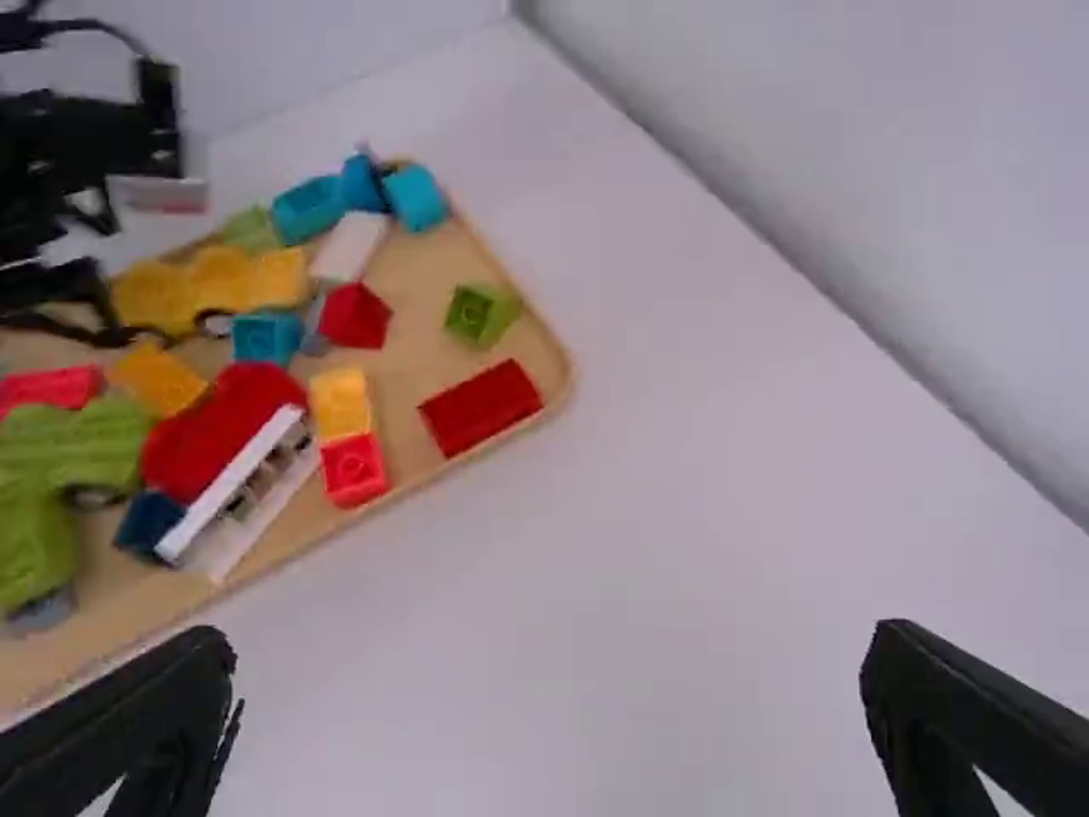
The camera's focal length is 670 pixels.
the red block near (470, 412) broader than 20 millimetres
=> yes
